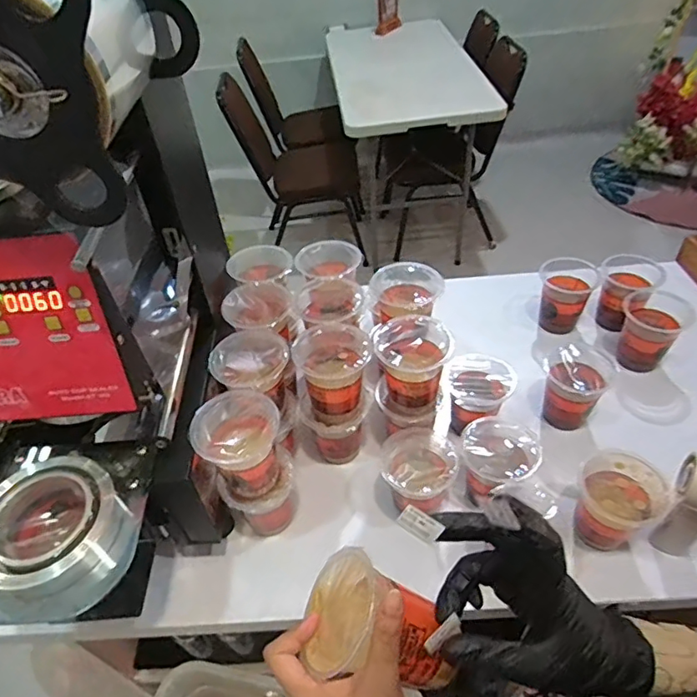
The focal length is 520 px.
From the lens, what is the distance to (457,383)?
27.20 inches

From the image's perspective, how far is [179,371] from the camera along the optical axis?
1.792 feet

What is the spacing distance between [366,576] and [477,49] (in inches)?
102.79

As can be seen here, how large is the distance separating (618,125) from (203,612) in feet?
8.928

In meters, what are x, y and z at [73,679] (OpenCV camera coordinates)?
(-0.623, 0.747, 1.130)

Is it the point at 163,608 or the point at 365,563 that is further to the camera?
the point at 163,608

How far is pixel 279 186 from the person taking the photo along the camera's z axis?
7.573 ft

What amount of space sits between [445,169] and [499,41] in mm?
654

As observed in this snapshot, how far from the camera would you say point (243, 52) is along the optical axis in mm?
2413

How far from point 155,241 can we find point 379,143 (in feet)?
5.818

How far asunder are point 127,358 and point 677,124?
8.656 ft

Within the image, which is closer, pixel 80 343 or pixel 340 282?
pixel 80 343

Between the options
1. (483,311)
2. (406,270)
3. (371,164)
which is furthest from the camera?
(371,164)

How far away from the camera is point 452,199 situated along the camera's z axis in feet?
7.235

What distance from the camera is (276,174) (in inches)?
89.93

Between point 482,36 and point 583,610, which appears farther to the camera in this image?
point 482,36

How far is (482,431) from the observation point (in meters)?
0.638

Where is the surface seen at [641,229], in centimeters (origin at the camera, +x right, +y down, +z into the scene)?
(141.4, -57.1, 257.6)

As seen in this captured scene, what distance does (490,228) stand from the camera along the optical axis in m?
2.420

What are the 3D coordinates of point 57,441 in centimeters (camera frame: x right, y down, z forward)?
(-31.4, 10.0, 54.7)

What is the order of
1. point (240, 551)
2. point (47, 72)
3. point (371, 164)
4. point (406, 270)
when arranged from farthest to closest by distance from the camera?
point (371, 164) > point (406, 270) > point (240, 551) > point (47, 72)

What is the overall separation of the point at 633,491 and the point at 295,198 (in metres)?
2.034

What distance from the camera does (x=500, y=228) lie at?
2462 mm
